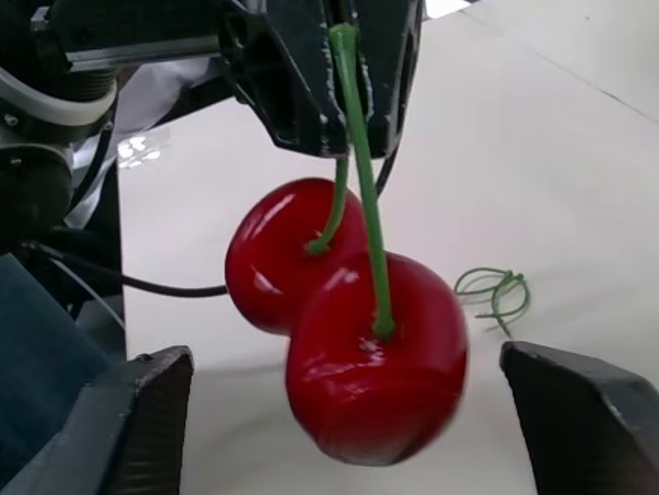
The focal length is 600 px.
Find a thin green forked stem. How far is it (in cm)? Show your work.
Position in the image: (344, 36)
Edge pixels: (341, 24), (383, 338)
Apparent span = √((383 - 341)² + (338 - 24)²) = 317 px
Physical span ≈ 4.2 cm
Distance = focal length × physical span / apparent span = 600 × 4.2 / 317 = 7.9 cm
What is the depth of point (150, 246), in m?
0.467
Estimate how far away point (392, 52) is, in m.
0.080
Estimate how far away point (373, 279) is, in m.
0.087
